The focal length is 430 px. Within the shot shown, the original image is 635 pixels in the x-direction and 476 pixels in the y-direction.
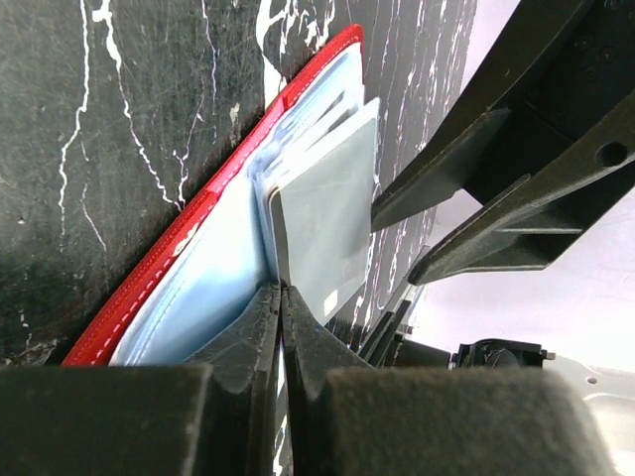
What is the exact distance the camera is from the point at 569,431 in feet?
0.104

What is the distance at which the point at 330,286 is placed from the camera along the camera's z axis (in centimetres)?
18.5

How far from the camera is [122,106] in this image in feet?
0.253

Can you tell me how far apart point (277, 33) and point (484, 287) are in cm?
64.0

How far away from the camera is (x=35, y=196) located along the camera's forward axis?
0.065 meters

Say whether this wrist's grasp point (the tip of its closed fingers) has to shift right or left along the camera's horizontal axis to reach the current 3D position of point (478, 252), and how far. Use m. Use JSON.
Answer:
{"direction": "right", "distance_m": 0.079}

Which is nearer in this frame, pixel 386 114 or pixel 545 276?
pixel 386 114

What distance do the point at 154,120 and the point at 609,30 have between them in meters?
0.172

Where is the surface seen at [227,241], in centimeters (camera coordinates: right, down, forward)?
(-2.5, 0.1, 11.6)

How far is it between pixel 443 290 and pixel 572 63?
1.880 ft

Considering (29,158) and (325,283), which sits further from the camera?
(325,283)

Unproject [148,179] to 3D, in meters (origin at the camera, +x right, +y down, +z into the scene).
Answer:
(-0.035, -0.012, 0.087)

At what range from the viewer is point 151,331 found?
9.3 centimetres

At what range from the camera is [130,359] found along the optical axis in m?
0.089

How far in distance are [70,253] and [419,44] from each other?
28.7 centimetres

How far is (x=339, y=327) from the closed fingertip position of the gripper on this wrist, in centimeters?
12.5

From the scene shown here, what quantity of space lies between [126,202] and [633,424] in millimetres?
423

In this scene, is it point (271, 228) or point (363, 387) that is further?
point (271, 228)

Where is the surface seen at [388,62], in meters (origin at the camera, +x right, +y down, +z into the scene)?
(0.038, -0.096, 0.238)

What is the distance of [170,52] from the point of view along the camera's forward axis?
0.281 feet

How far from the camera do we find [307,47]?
0.467ft

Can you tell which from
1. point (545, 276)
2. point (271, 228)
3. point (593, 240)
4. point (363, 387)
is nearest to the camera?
point (363, 387)

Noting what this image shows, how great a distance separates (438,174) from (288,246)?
0.082 m

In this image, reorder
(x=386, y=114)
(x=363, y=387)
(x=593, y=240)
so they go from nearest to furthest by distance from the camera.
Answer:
(x=363, y=387) → (x=386, y=114) → (x=593, y=240)

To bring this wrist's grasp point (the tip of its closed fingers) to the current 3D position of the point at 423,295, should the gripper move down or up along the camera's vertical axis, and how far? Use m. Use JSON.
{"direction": "down", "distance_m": 0.072}

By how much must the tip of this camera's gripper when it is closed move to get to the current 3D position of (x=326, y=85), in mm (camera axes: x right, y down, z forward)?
(17, -72, 2)

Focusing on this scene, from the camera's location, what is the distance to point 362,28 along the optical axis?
186 mm
